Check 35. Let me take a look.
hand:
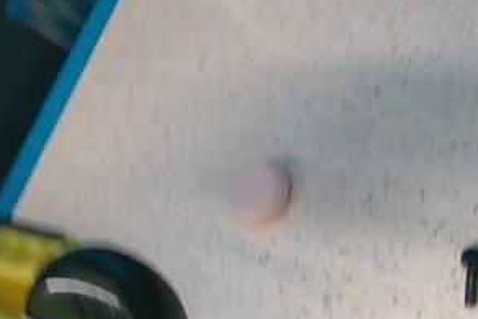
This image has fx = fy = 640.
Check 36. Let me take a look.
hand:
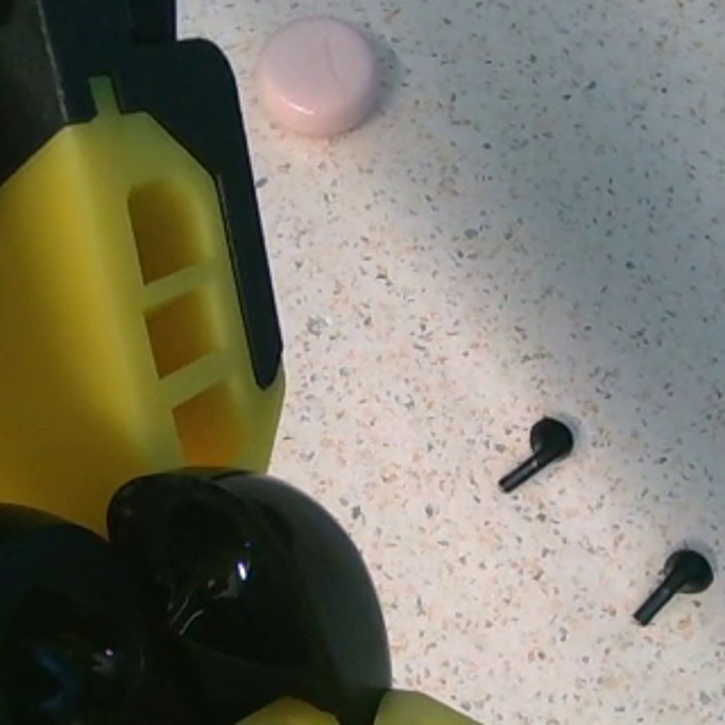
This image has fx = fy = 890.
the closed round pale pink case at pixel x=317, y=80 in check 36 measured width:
5 centimetres.
